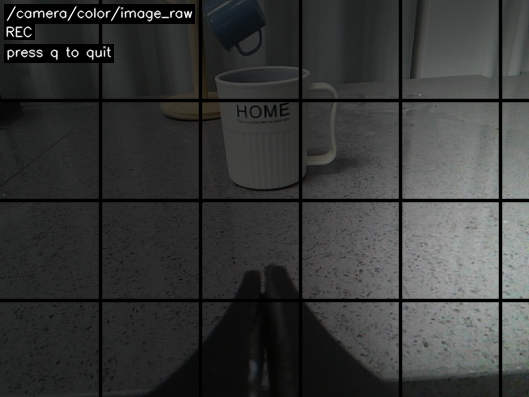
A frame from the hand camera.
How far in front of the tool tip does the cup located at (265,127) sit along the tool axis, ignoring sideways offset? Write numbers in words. Twenty-three centimetres.
